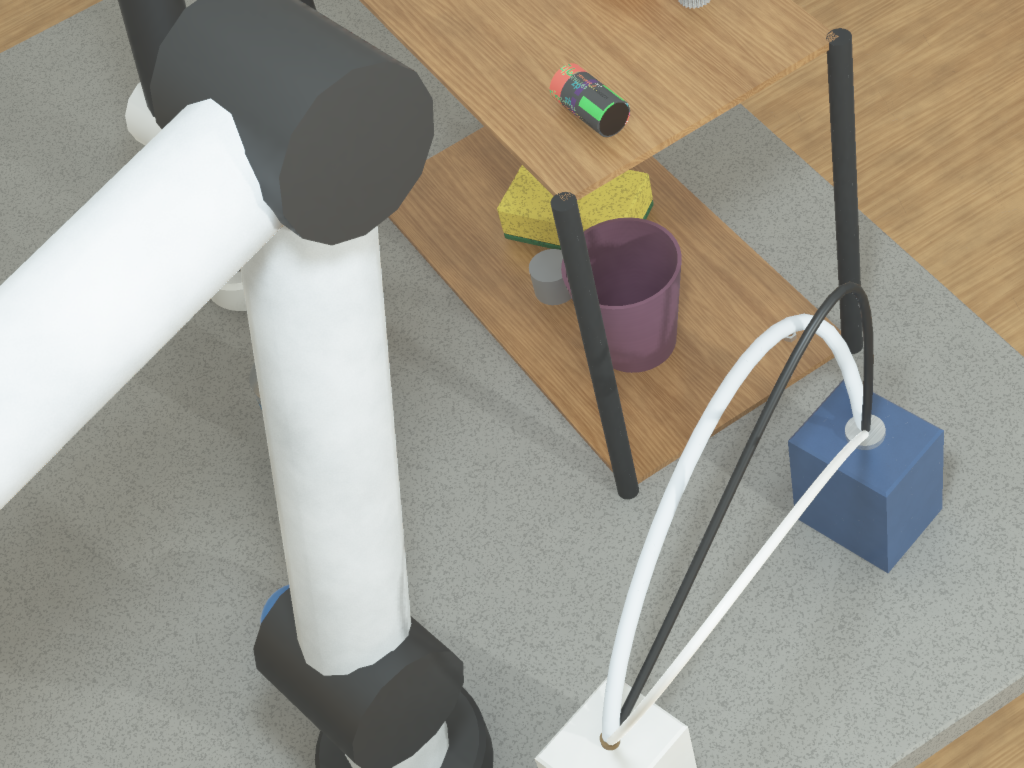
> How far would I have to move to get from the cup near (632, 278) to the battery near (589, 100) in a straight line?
Approx. 32 centimeters
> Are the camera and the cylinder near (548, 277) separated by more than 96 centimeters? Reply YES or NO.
YES
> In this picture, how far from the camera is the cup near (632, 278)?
Approx. 141 centimeters
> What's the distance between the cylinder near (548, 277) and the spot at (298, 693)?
Approx. 47 centimeters
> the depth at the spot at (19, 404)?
Approx. 76 centimeters
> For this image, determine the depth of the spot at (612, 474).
Approx. 135 centimeters
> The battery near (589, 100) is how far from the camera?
Approx. 110 centimeters
